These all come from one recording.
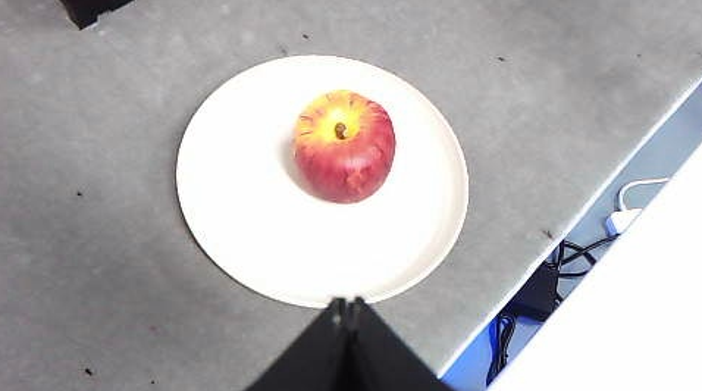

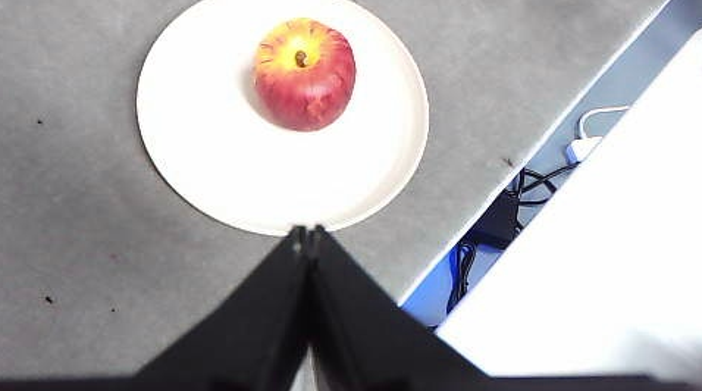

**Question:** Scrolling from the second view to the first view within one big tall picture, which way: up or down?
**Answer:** Up.

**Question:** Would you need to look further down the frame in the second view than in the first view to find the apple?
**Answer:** No.

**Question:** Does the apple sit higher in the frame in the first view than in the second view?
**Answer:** No.

